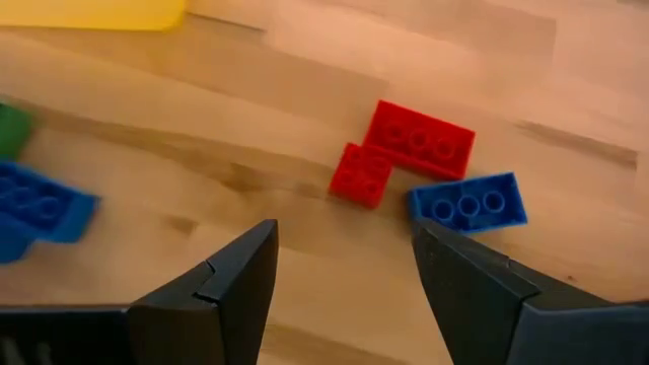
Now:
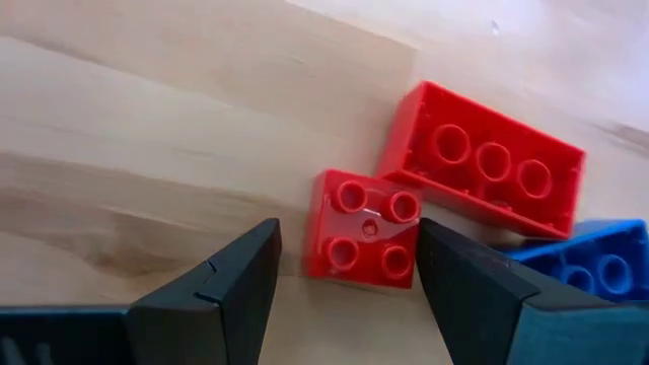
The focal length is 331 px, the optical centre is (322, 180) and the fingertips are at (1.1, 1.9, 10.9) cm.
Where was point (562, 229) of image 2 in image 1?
[459, 174]
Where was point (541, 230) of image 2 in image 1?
[447, 175]
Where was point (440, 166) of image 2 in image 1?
[390, 142]
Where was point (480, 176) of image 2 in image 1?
[412, 147]
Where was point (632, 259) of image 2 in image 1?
[507, 193]
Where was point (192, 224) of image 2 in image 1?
[269, 170]
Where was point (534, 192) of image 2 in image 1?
[444, 154]
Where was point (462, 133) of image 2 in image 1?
[401, 125]
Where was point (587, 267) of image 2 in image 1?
[476, 196]
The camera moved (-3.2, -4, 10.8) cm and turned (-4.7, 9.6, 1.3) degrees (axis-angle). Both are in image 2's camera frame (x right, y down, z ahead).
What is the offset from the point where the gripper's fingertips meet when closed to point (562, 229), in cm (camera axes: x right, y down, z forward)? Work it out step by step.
Same point in image 1: (459, 174)
Lens distortion: small
Without the rotation = (459, 174) rotated by (4.7, -9.6, -1.3) degrees = (398, 145)
Shift in x = 398 - 562 = -164 px
Pixels from centre = 398 - 322 = 76 px
Depth = (focal length * move right - pixels from centre * move ahead) / shift = (331 * (-3.2) - 76 * 10.8) / (-164) = (-1059.2 - 820.8) / (-164) = -1880 / (-164) = 11.5 cm
Right of the camera ~ 8.5 cm
Down from the camera ~ 1.7 cm
From the fingertips = (right, down, depth) - fingertips = (8.5, 1.7, 11.5) - (1.1, 1.9, 10.9) = (7.4, -0.2, 0.6) cm
Between the fingers? no
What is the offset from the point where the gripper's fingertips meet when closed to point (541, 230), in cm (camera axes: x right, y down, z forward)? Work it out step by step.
Same point in image 1: (447, 175)
Lens distortion: small
Without the rotation = (447, 175) rotated by (4.7, -9.6, -1.3) degrees = (387, 146)
Shift in x = 387 - 541 = -154 px
Pixels from centre = 387 - 322 = 65 px
Depth = (focal length * move right - pixels from centre * move ahead) / shift = (331 * (-3.2) - 65 * 10.8) / (-154) = (-1059.2 - 702) / (-154) = -1761.2 / (-154) = 11.4 cm
Right of the camera = (x - centre x) * depth / focal length = (541 - 322) * 11.4 / 331 = 7.5 cm
Down from the camera = (y - centre y) * depth / focal length = (230 - 180) * 11.4 / 331 = 1.7 cm
From the fingertips = (right, down, depth) - fingertips = (7.5, 1.7, 11.4) - (1.1, 1.9, 10.9) = (6.4, -0.2, 0.5) cm
Between the fingers? no
